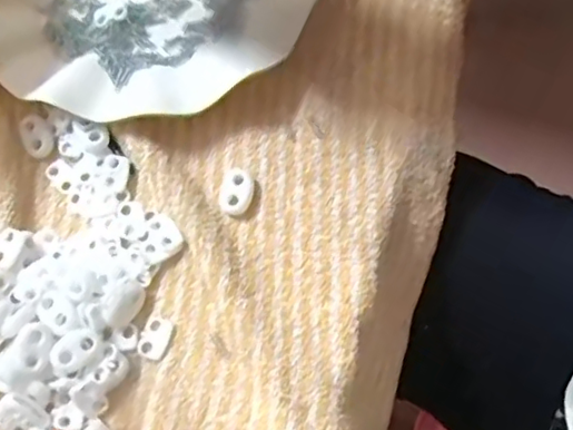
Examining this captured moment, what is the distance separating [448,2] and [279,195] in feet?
0.448

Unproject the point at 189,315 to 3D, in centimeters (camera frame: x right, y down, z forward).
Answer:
(-4.4, 4.6, 30.3)

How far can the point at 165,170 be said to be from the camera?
312 millimetres

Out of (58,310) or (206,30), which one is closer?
(58,310)

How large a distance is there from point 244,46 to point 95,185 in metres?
0.101

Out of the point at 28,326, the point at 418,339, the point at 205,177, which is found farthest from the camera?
the point at 418,339

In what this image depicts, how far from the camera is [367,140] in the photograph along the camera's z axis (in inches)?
12.79

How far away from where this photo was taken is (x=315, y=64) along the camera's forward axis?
1.107 ft

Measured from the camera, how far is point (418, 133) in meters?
0.329

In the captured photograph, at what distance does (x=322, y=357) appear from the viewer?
0.959 feet

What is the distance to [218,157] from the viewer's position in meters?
0.325

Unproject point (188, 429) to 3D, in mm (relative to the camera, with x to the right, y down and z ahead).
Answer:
(-42, 93, 287)

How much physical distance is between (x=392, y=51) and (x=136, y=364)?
20.0cm

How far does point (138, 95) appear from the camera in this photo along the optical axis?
32.1cm

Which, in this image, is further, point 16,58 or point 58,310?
point 16,58

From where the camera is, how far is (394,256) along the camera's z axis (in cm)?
31.9

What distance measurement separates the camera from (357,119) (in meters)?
0.330

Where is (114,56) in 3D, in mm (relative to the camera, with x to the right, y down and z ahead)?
(-89, -82, 338)

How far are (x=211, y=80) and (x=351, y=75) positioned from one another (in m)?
0.071

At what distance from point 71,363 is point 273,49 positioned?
173 mm

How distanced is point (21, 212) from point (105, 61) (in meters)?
0.087

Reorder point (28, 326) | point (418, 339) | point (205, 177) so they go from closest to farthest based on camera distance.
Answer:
point (28, 326) → point (205, 177) → point (418, 339)

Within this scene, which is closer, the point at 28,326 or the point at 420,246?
the point at 28,326
